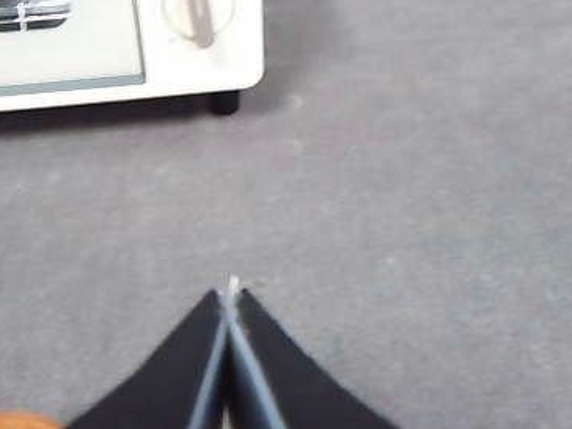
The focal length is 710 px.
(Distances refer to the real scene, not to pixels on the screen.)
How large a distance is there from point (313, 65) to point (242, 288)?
224 mm

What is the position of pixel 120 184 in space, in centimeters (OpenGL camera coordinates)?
(-8.6, 1.5, -36.2)

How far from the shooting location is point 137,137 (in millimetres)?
399

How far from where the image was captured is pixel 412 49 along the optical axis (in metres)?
0.49

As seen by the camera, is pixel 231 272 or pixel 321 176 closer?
pixel 231 272

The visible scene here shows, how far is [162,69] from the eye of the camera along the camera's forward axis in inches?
14.76

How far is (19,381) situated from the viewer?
0.26 m

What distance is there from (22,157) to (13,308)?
11.8 cm

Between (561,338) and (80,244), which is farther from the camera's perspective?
(80,244)

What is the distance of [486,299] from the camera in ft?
1.00

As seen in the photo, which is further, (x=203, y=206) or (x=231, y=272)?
(x=203, y=206)

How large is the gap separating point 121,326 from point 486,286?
0.15 meters

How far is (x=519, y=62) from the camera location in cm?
47.8

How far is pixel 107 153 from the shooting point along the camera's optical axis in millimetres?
385

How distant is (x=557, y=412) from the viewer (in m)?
0.26

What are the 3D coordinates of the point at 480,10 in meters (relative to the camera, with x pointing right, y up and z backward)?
(0.148, 0.157, -0.548)

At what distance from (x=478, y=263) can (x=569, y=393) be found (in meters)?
0.07

